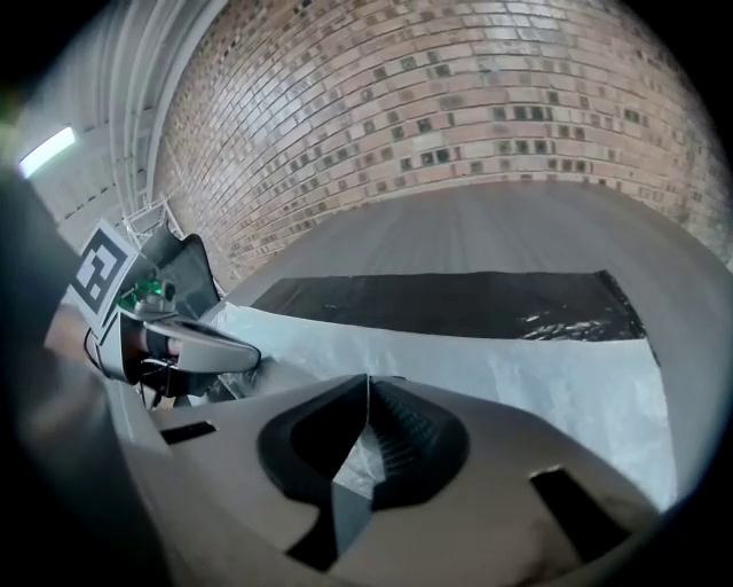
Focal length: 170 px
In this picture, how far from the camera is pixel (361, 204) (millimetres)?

about 719 millimetres

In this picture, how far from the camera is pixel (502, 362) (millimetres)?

about 90 millimetres

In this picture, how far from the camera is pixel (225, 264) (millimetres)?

about 1593 millimetres

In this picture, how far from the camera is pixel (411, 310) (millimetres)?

about 154 millimetres

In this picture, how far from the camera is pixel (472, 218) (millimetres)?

about 271 millimetres

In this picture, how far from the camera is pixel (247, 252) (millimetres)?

about 1278 millimetres

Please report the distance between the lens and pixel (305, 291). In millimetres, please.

about 250 millimetres

